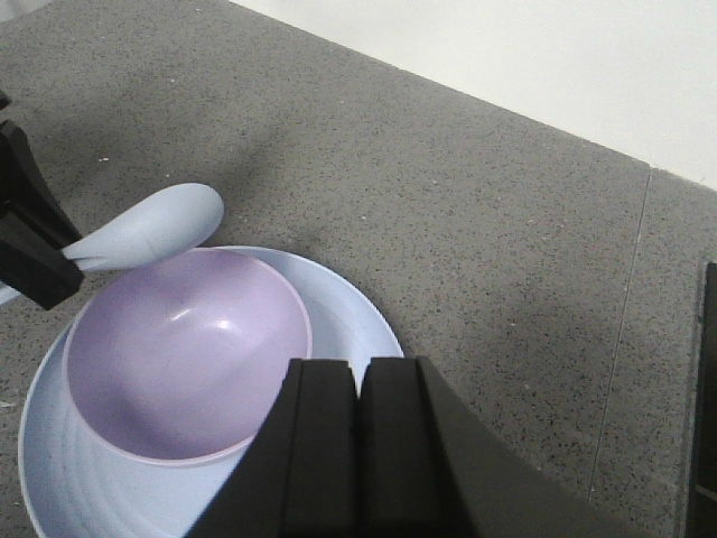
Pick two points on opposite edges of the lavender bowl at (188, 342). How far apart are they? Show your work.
True size ≈ 13.1 cm
Opposite edges: (114, 449), (248, 257)
Apparent size = √((248 − 114)² + (449 − 257)²) = 234 px
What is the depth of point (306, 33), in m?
0.631
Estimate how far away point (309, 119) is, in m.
0.540
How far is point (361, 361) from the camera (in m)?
0.374
